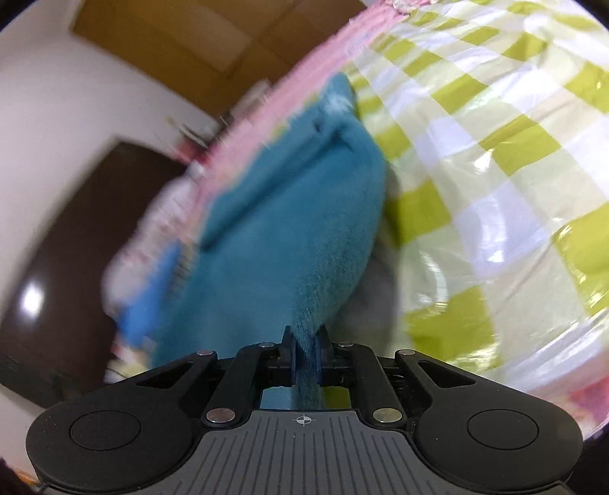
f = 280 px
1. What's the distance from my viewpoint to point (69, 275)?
91.2 cm.
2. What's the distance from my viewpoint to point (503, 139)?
17.7 cm.
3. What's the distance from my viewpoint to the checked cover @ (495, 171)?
17.5 cm.
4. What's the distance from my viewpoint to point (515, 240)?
14.7 cm.
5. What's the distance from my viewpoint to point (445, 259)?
18.7 cm.
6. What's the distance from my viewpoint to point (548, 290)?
11.8 cm.
